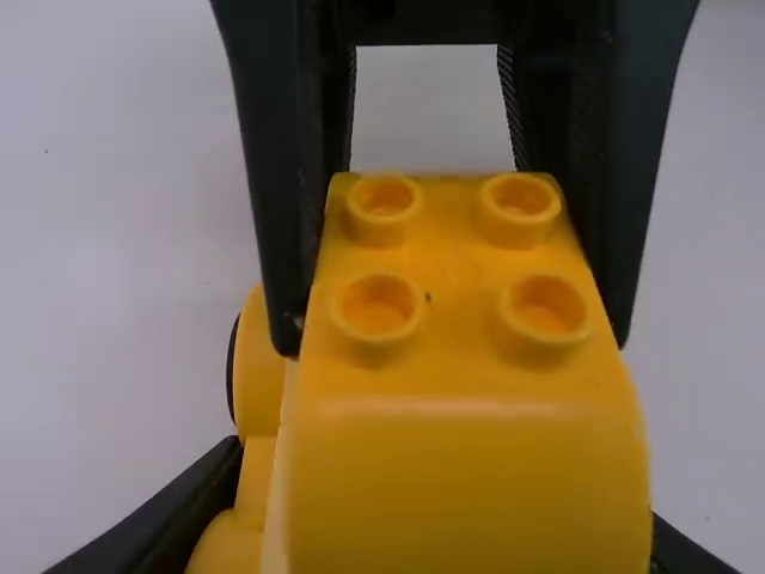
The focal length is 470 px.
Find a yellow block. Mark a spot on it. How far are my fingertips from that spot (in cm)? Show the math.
Where the fingertips would meet: pixel (395, 460), depth ≈ 9.5 cm
Yellow block: pixel (469, 433), depth ≈ 4.0 cm
Forward = object depth - fingertip depth = 4.0 - 9.5 = -5.5 cm
Right of the fingertips ≈ 0.6 cm
Down from the fingertips ≈ -2.2 cm
Distance = sqrt(forward^2 + right^2 + down^2) = sqrt((-5.5)^2 + 0.6^2 + (-2.2)^2) = 6.0 cm
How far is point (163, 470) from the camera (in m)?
0.10
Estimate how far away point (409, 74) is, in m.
0.20
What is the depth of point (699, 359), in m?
0.12
